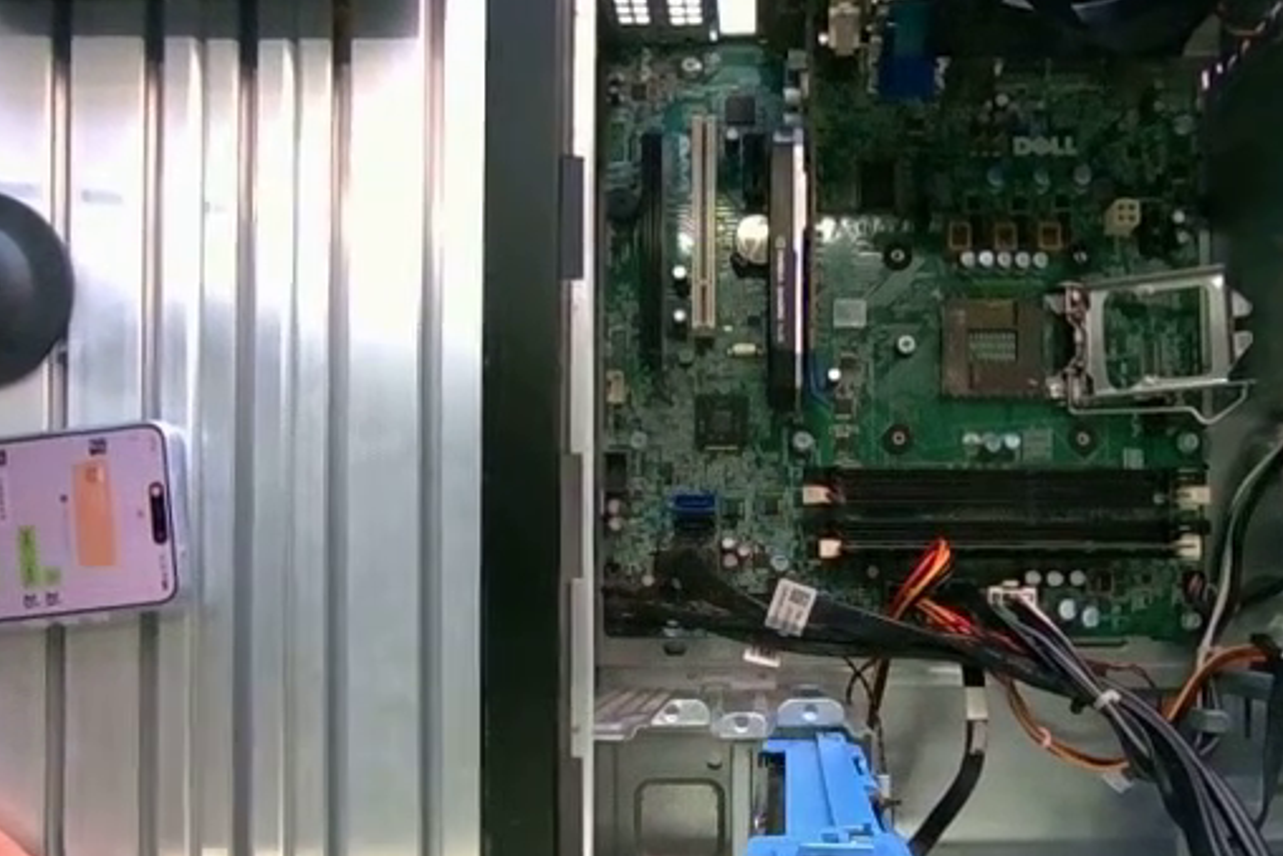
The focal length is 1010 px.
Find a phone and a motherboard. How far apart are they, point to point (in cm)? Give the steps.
Phone: pixel (74, 534), depth ≈ 40.7 cm
Motherboard: pixel (859, 273), depth ≈ 40.7 cm
Difference across the image ≈ 33.9 cm
Depth difference = 40.7 - 40.7 = 0.0 cm
Total distance = √(difference across the image² + depth difference²) = √(33.9² + 0.0²) = 33.9 cm
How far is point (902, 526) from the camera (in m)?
0.394
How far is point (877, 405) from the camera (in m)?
0.406
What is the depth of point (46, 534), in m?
0.408
